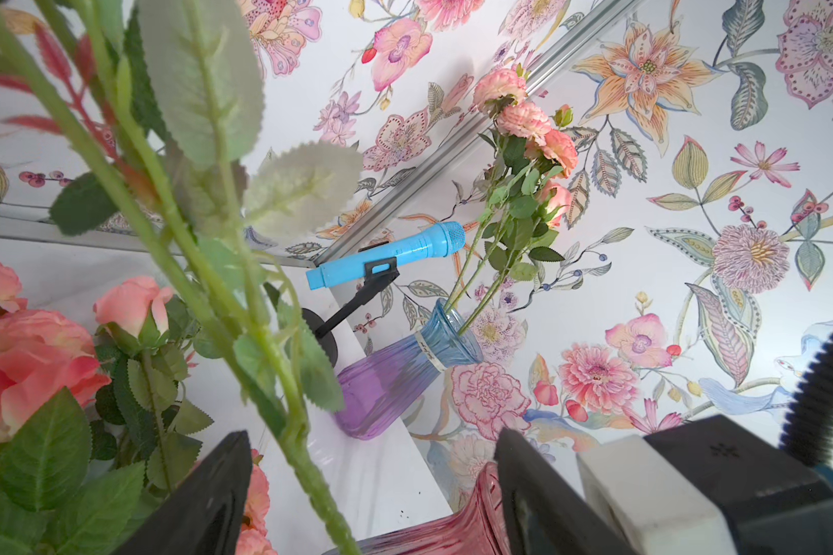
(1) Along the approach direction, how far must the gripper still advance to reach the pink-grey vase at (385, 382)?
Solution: Roughly 0.301 m
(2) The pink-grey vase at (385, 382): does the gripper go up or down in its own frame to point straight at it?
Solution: Down
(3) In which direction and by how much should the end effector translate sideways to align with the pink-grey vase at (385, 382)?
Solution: Right by 0.014 m
